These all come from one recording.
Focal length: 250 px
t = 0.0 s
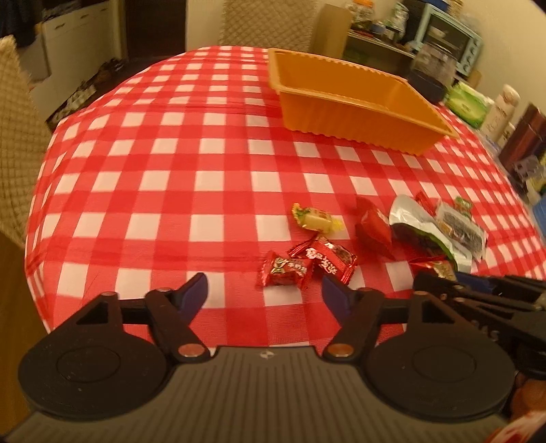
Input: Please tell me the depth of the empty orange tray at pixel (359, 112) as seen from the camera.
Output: The empty orange tray at pixel (359, 112) sits 26.9 cm from the camera.
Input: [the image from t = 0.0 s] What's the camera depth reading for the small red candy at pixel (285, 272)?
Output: The scene depth at the small red candy at pixel (285, 272) is 17.5 cm.
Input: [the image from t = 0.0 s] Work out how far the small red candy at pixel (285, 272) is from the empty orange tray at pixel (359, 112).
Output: The empty orange tray at pixel (359, 112) lies at a distance from the small red candy at pixel (285, 272) of about 21.0 cm.
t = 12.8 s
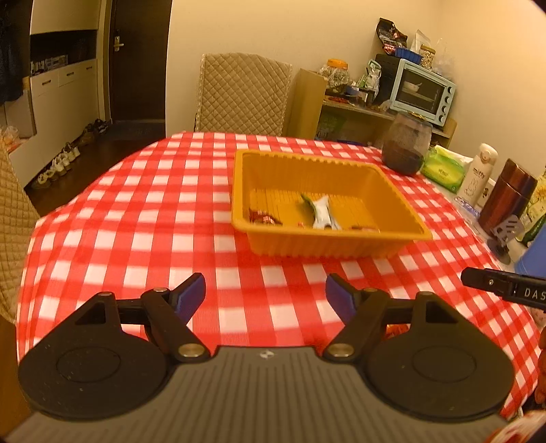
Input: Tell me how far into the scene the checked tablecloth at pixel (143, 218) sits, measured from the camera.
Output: The checked tablecloth at pixel (143, 218) sits 34.1 cm from the camera.
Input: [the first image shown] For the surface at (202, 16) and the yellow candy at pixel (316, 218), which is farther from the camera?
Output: For the surface at (202, 16) versus the yellow candy at pixel (316, 218), the deeper object is the surface at (202, 16).
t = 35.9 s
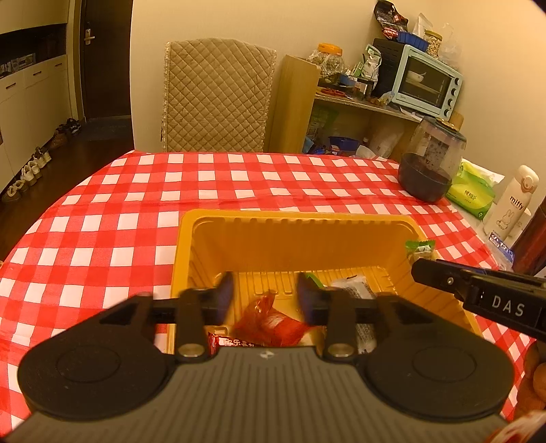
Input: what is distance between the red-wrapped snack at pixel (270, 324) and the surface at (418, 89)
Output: As the crow flies, the red-wrapped snack at pixel (270, 324) to the surface at (418, 89) is 126.6 cm.
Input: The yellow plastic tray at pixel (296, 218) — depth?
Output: The scene depth at the yellow plastic tray at pixel (296, 218) is 25.6 cm.
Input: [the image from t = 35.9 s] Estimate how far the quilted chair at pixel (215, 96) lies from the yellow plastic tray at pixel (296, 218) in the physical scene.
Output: In the real scene, the yellow plastic tray at pixel (296, 218) and the quilted chair at pixel (215, 96) are separated by 83.6 cm, point to point.
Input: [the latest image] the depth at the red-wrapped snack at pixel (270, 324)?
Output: The photo places the red-wrapped snack at pixel (270, 324) at a depth of 19.8 cm.
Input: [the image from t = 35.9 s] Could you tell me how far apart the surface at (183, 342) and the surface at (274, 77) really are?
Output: The surface at (274, 77) lies at a distance from the surface at (183, 342) of about 126.2 cm.
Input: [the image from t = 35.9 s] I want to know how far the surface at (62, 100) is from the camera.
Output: Along the camera's viewing axis, the surface at (62, 100) is 182.5 cm out.
